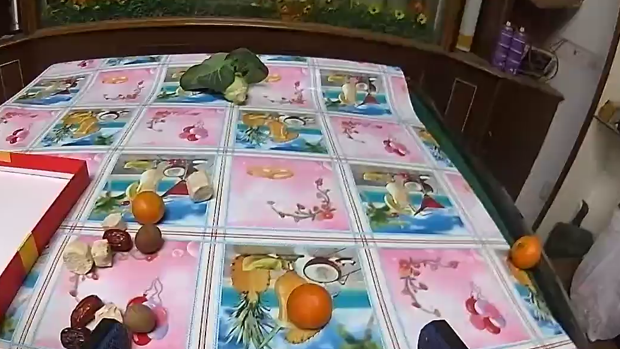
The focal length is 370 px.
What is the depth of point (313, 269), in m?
0.319
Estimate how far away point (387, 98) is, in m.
0.639
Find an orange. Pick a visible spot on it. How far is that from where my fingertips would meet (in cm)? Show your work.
Where the fingertips would meet: at (274, 318), depth ≈ 12.9 cm
Orange: at (310, 304), depth ≈ 25.9 cm
Forward = object depth - fingertip depth = 25.9 - 12.9 = 13.0 cm
Right of the fingertips ≈ 2.7 cm
Down from the fingertips ≈ 2.6 cm
Total distance = sqrt(forward^2 + right^2 + down^2) = sqrt(13.0^2 + 2.7^2 + 2.6^2) = 13.5 cm
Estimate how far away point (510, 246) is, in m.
0.362
